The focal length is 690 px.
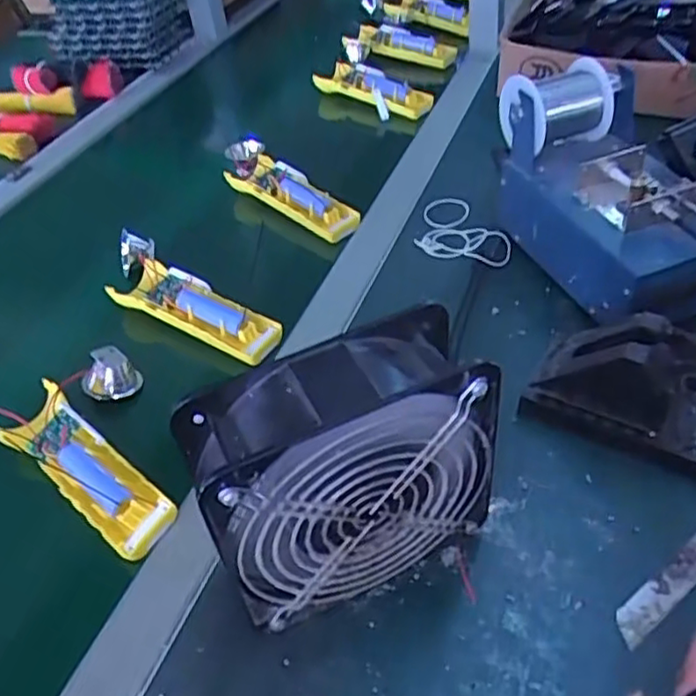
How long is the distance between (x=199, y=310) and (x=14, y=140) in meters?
0.434

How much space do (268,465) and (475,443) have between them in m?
0.113

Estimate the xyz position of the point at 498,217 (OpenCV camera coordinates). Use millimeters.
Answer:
(132, -114, 602)

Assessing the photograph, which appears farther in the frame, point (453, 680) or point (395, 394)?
point (453, 680)

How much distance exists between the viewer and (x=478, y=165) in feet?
2.047

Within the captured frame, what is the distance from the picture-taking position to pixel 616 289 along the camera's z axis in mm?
487

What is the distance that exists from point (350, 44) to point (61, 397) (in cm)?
64.6

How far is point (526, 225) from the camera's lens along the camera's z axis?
575mm

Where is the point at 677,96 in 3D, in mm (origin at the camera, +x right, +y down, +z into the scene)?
(352, -269, 733)

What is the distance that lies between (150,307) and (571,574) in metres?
0.380

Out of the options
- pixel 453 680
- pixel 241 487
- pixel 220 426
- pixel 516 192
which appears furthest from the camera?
pixel 516 192

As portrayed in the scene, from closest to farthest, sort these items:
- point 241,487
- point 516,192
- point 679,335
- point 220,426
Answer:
point 241,487 < point 220,426 < point 679,335 < point 516,192

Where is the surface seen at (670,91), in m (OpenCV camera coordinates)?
(0.341, -0.271, 0.726)

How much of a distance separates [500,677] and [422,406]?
0.159 m

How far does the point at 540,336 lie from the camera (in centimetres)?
52.0

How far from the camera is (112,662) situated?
0.382m

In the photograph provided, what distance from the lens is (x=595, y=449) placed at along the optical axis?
45.0 centimetres

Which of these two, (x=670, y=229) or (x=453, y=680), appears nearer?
(x=453, y=680)

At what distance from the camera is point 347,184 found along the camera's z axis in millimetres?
1037

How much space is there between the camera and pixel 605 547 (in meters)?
0.402

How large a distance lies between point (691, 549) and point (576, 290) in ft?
0.713

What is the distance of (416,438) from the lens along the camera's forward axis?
1.043 feet

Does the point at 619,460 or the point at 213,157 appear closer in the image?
the point at 619,460
